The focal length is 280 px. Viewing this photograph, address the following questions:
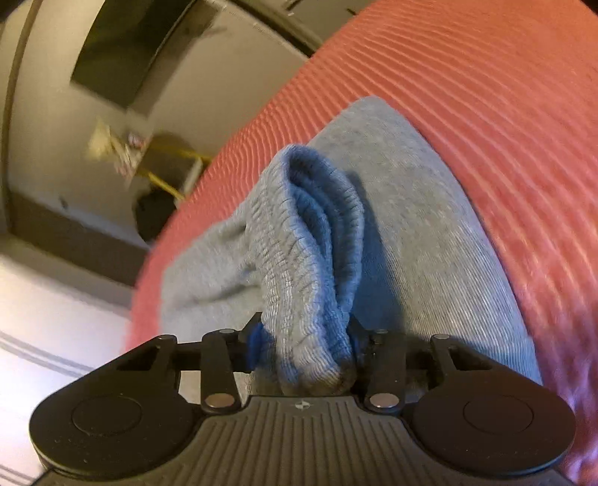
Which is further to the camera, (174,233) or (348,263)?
(174,233)

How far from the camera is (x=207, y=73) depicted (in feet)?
4.915

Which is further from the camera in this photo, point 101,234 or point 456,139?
point 101,234

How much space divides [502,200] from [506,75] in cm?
12.4

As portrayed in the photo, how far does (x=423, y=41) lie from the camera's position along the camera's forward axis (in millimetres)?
235

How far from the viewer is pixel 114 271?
8.710 feet

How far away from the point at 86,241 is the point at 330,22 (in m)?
2.909

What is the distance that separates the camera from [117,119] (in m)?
1.597

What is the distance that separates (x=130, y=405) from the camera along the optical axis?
0.049m

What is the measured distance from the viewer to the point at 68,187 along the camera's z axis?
1917mm

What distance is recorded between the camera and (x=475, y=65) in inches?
6.91

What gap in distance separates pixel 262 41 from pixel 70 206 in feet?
7.768

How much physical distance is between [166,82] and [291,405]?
209.9cm

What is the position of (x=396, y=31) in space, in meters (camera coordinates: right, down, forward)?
(0.128, -0.311, 0.282)

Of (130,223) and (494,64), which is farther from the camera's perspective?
(130,223)

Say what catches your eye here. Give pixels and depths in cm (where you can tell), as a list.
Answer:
- bedspread (486, 94): 16.3 cm
- wall TV (142, 45): 117.9 cm
- bunched ribbed waistband (310, 262)
- pants (430, 232)

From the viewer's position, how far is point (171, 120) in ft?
5.626

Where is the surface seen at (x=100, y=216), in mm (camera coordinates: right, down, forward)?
(-2024, -393, 2257)
